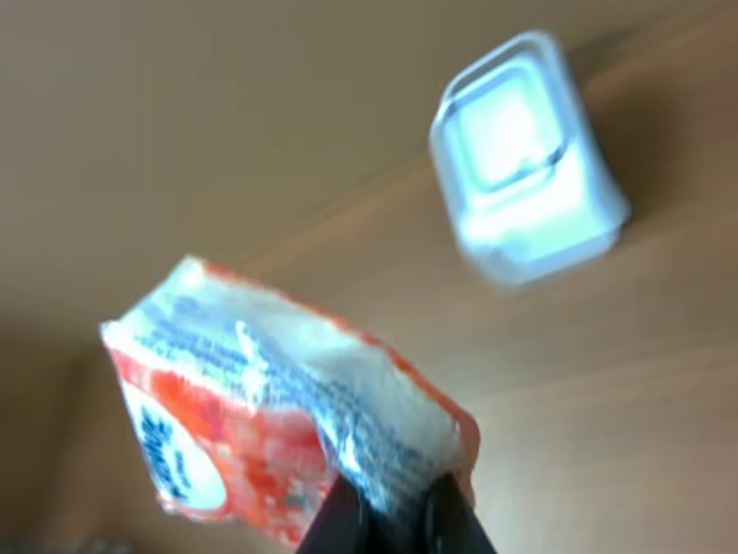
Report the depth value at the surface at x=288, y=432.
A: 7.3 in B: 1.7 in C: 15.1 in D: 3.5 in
D
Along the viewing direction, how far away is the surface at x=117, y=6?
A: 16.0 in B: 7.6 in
A
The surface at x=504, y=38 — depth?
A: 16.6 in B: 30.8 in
A
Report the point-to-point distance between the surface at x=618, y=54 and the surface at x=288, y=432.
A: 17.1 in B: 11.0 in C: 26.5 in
A
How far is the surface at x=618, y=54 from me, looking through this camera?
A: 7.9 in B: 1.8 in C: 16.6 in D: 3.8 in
C
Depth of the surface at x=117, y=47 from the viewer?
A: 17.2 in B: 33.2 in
A
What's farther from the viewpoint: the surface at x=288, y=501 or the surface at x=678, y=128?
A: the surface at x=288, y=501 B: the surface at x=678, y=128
B
